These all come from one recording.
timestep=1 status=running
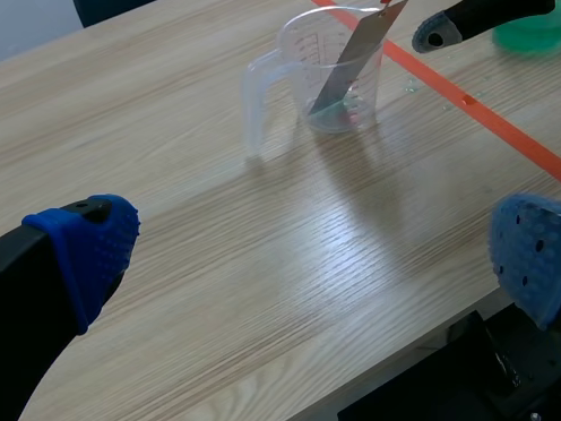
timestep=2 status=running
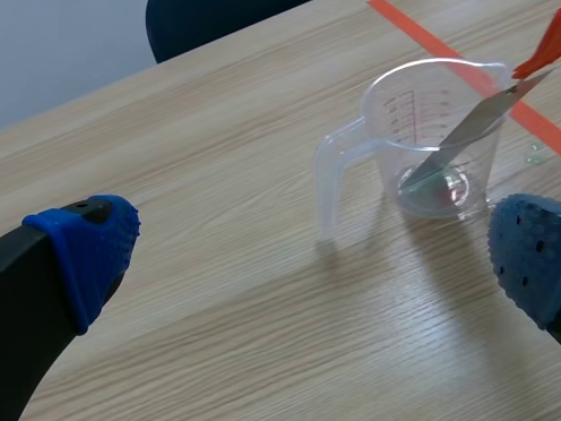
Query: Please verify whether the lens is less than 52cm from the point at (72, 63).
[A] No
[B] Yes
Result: [A]
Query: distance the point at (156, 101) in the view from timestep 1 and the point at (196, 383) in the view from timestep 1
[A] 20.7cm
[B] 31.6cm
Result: [B]
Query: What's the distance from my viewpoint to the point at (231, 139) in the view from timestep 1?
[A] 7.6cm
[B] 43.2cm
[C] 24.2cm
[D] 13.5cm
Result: [B]
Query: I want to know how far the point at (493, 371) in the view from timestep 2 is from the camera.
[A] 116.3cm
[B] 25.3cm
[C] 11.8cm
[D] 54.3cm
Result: [B]
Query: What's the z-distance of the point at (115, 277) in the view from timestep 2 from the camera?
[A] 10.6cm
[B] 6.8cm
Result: [A]
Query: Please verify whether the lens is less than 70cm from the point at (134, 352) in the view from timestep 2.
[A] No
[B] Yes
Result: [B]
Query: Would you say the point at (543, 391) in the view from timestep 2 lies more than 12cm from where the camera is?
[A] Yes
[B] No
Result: [A]
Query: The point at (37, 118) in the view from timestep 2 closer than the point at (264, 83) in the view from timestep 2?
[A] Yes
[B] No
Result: [B]
